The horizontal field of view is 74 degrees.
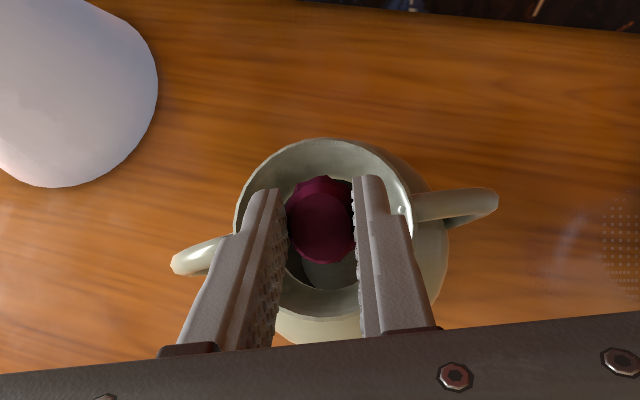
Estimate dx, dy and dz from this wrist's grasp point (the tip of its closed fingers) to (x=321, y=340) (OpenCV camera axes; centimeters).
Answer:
(0.1, 6.9, 6.1)

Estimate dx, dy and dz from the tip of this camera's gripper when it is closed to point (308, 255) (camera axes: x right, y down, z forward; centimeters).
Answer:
(-0.4, 1.7, -0.6)

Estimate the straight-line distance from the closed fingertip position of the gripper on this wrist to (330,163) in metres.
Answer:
0.039

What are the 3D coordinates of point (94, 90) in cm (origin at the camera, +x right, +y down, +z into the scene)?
(-17.0, -8.2, 32.0)

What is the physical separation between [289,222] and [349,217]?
21 mm

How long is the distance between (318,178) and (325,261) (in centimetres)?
3.0

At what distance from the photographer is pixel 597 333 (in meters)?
0.058

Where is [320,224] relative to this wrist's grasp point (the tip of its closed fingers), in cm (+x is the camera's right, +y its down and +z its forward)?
(0.0, 0.6, -1.0)

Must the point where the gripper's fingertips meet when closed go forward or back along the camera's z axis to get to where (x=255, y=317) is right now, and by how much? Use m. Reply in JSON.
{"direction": "back", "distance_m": 0.055}

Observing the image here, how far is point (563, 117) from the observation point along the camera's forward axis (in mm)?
327

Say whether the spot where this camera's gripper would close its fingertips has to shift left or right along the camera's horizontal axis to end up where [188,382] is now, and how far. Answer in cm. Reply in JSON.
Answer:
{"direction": "left", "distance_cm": 2.0}

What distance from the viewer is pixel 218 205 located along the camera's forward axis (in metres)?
0.350

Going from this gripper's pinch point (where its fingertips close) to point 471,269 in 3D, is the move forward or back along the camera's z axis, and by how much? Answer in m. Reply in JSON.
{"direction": "forward", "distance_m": 0.162}

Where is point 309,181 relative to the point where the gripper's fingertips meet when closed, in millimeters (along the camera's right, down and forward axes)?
(-4, -9, 1)

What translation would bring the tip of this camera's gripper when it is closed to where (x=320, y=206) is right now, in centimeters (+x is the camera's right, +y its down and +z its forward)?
(0.0, 0.0, -1.0)

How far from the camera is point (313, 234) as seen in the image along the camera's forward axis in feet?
0.472

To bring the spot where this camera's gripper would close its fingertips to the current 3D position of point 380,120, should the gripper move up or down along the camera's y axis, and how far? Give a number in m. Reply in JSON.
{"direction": "up", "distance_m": 0.067}

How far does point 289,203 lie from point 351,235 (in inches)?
1.01

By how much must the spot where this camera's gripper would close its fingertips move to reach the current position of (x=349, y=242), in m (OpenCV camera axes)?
(0.010, 0.012, -0.006)

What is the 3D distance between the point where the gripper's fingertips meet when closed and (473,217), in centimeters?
9.1
